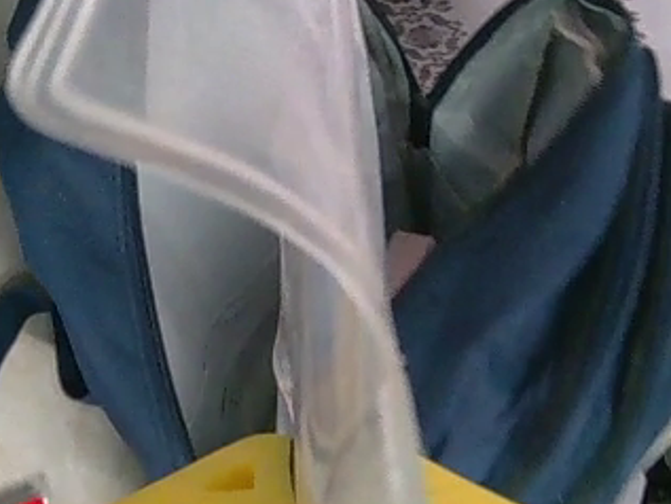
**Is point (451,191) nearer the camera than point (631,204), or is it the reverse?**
point (631,204)

